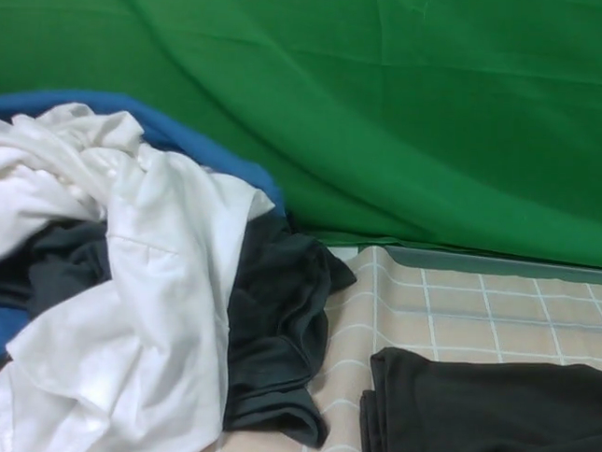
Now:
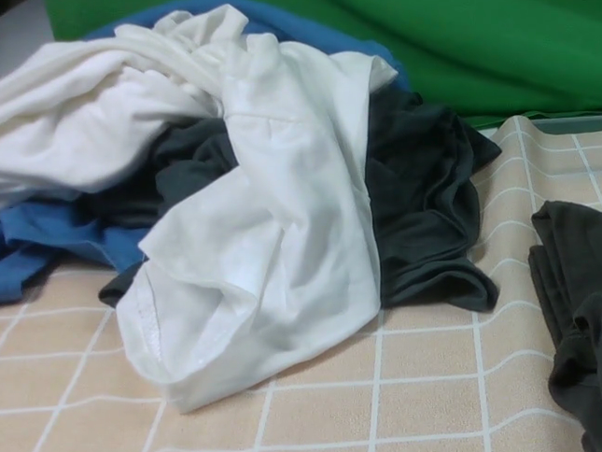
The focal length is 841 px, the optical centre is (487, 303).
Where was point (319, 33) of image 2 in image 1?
[207, 149]
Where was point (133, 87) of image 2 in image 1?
[23, 184]
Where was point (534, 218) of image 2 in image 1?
[372, 359]
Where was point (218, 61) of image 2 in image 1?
[108, 166]
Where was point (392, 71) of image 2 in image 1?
[270, 204]
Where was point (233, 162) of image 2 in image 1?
[107, 274]
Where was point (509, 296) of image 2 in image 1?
[336, 438]
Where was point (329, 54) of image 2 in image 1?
[212, 173]
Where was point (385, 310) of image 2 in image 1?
[225, 433]
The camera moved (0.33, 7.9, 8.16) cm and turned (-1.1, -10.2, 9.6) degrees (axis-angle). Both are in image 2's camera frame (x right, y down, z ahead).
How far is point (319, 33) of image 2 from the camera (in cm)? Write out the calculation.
Match in image 1: (207, 149)
Lens distortion: small
Corrected for the turn = (207, 149) rotated by (1.1, 10.2, -9.6) degrees = (343, 174)
Shift in y = 174 − 33 = 141 px
Pixels from centre = 174 − 303 = -129 px
Depth = (focal length × move down − pixels from centre × move ahead) ÷ shift = (841 × 7.9 − (-129) × 8.16) ÷ 141 = (6643.9 − (-1052.64)) ÷ 141 = 7696.54 ÷ 141 = 54.6 cm
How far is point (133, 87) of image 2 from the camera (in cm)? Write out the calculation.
Match in image 1: (23, 184)
Lens distortion: small
Corrected for the turn = (23, 184) rotated by (1.1, 10.2, -9.6) degrees = (188, 239)
Shift in y = 239 − 87 = 152 px
Pixels from centre = 239 − 303 = -64 px
Depth = (focal length × move down − pixels from centre × move ahead) ÷ shift = (841 × 7.9 − (-64) × 8.16) ÷ 152 = (6643.9 − (-522.24)) ÷ 152 = 7166.14 ÷ 152 = 47.1 cm
